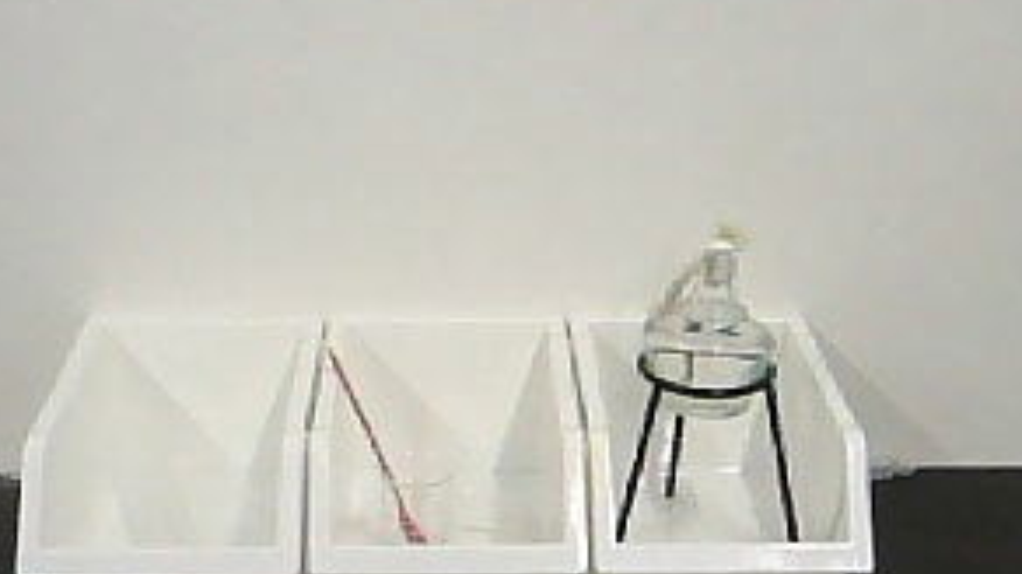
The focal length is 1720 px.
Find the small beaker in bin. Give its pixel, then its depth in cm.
(407, 502), 106.1 cm
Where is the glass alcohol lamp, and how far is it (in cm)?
(705, 351), 104.1 cm
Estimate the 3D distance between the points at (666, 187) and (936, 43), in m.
0.185
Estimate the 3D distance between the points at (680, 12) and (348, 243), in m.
0.252
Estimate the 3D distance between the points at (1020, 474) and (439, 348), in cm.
40.9
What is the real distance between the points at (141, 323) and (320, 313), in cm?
11.5
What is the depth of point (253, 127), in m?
1.070
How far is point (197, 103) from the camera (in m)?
1.064
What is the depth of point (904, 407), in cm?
114.8
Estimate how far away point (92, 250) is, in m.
1.097
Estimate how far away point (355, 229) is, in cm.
110.0
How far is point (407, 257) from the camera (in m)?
1.112
